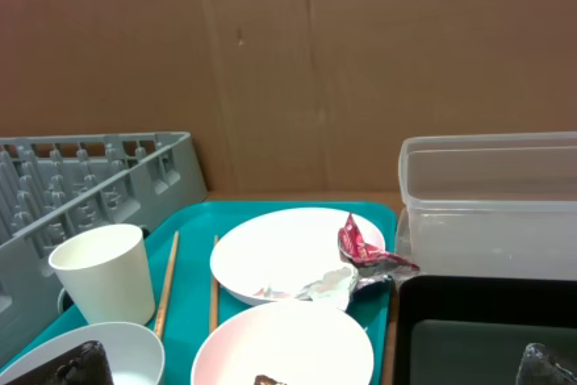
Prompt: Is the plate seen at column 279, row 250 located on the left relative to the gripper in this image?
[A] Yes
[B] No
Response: [A]

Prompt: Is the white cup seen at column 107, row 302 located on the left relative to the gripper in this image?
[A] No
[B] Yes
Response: [B]

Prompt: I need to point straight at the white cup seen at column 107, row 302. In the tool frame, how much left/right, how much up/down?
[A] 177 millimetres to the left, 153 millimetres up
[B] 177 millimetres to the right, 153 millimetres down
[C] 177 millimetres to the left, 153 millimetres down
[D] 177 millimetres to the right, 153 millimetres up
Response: [C]

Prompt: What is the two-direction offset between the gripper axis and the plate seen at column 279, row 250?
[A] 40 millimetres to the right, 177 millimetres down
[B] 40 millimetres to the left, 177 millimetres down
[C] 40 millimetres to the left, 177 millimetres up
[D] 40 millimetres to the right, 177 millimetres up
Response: [B]

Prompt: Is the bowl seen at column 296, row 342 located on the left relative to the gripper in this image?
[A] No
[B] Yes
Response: [B]

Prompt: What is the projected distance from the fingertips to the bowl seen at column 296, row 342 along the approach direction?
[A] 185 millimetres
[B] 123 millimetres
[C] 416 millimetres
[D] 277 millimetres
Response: [A]

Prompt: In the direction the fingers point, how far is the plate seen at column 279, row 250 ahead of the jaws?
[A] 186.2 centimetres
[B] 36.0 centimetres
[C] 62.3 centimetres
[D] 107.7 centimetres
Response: [B]

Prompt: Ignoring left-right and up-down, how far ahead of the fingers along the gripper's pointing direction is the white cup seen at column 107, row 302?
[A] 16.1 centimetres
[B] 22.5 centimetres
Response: [B]

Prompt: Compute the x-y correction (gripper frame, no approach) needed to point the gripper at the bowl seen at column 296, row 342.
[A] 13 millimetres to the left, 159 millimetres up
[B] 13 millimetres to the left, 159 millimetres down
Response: [B]

